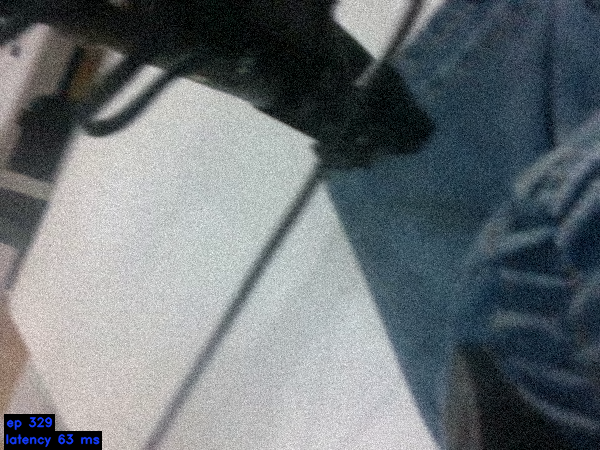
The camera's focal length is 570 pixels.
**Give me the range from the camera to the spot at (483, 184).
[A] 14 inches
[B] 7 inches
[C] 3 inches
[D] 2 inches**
A

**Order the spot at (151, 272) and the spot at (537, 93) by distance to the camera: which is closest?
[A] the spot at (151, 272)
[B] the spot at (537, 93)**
B

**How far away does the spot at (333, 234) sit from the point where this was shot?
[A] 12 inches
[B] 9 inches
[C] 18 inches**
C

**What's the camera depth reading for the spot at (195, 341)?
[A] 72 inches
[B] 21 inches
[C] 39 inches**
B

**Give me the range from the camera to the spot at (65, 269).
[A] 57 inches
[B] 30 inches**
B

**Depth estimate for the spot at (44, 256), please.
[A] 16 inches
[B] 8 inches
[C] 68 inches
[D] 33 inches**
D

